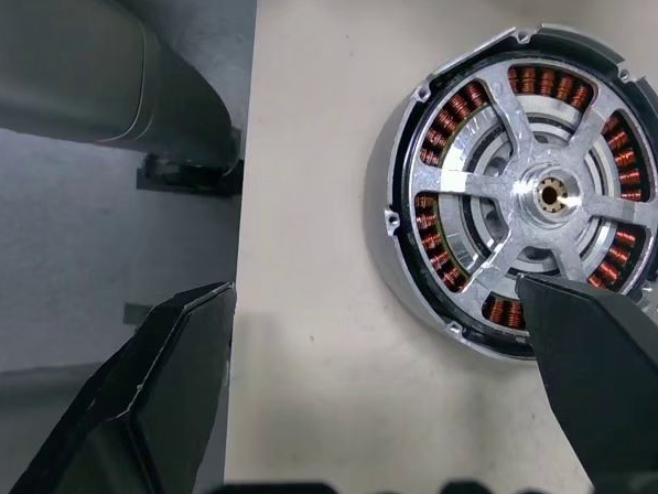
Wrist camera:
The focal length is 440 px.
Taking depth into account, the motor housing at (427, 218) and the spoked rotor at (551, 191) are 35mm apart.
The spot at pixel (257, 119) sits 130mm from the camera.
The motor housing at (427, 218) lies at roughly 117mm from the camera.
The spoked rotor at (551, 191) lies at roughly 118mm from the camera.
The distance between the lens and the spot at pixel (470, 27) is 142mm.
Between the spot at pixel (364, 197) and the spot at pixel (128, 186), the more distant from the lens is the spot at pixel (128, 186).
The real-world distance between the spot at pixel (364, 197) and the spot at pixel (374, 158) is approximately 13mm.
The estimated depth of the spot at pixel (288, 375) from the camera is 132mm.
